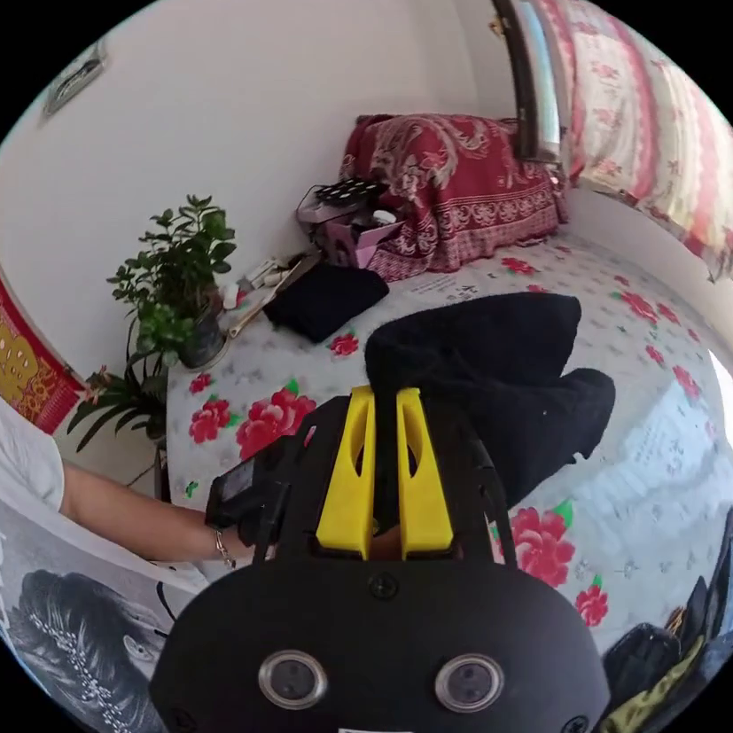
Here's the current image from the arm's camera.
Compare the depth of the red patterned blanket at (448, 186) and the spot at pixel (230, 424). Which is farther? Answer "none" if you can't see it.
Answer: The red patterned blanket at (448, 186).
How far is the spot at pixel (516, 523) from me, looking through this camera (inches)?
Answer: 11.8 inches.
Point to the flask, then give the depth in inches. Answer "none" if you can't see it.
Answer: none
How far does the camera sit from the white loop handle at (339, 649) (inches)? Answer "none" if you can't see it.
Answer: none
